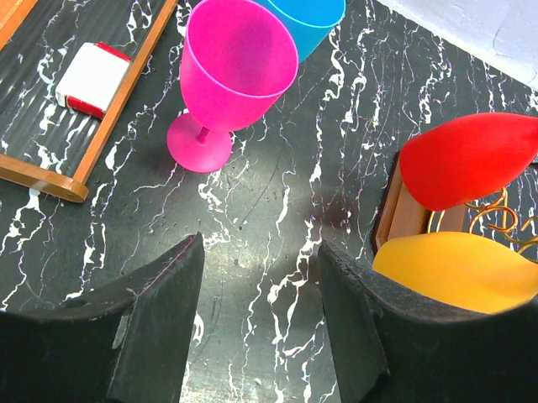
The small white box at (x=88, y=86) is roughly 0.050 metres across.
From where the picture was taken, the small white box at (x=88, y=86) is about 0.326 metres away.
